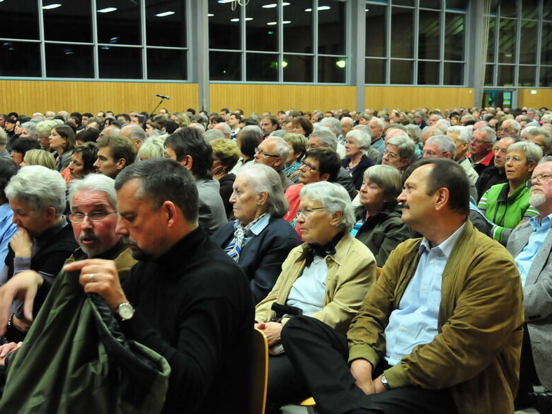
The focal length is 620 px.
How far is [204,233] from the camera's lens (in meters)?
1.93

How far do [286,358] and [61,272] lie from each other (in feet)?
4.05

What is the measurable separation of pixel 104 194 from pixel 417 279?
131 centimetres

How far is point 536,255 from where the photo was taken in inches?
118

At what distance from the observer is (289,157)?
231 inches

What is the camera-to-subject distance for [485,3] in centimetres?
2176

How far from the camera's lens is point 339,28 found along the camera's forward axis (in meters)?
19.3

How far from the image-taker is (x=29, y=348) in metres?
1.75

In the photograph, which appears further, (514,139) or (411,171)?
(514,139)

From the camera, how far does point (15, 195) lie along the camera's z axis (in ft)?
9.33

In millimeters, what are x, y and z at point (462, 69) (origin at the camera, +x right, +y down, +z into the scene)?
(6728, -4974, 22409)

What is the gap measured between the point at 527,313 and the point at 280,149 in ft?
8.55

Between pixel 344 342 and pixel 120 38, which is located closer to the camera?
pixel 344 342

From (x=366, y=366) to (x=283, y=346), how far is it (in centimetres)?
35

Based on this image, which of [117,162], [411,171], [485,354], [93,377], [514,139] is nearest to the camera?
[93,377]

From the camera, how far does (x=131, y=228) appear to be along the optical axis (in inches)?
73.8

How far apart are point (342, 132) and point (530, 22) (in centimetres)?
1745

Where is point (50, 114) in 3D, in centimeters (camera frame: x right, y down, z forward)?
(-411, -168, 1128)

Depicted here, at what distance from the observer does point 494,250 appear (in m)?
2.22

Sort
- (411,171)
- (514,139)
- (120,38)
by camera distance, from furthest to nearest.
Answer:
(120,38) > (514,139) > (411,171)

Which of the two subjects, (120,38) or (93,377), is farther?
(120,38)

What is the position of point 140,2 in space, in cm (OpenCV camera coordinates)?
(-340, -513, 1557)

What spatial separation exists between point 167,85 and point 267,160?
11951 mm
